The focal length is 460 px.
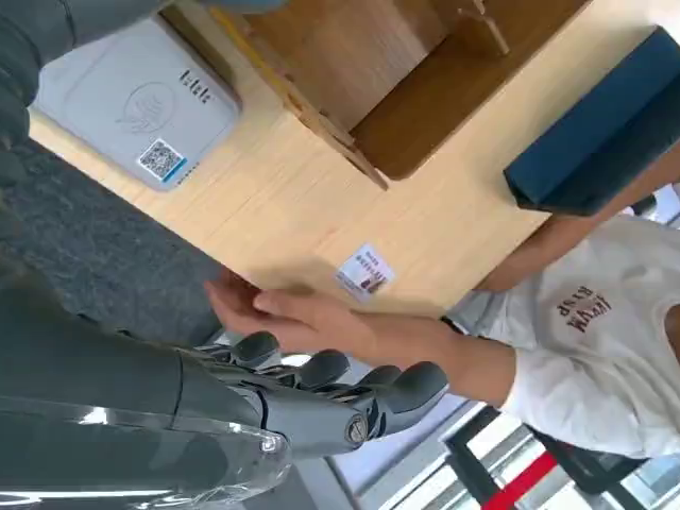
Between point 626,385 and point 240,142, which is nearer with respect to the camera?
point 240,142

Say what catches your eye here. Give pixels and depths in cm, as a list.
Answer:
- white card reader (138, 101): 26.9 cm
- wooden compartment box (387, 64): 29.1 cm

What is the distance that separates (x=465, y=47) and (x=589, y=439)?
56.9cm

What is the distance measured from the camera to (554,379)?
649mm

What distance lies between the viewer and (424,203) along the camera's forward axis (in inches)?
19.81

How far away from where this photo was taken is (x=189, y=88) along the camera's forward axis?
11.05 inches

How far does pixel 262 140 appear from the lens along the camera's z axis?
0.360 metres

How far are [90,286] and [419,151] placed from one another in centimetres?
98.0

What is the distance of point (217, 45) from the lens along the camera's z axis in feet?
0.994

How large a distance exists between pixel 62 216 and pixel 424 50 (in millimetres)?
857

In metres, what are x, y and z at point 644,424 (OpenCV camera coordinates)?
(0.400, 0.223, 0.609)

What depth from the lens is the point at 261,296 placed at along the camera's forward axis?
0.446 metres

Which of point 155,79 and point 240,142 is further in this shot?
point 240,142

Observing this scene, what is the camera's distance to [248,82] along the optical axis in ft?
1.076

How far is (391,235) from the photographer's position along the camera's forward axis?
50.5cm

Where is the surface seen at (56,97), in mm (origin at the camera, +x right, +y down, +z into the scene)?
(-154, -86, 245)

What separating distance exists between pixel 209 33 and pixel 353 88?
0.101 meters

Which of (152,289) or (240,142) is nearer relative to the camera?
(240,142)
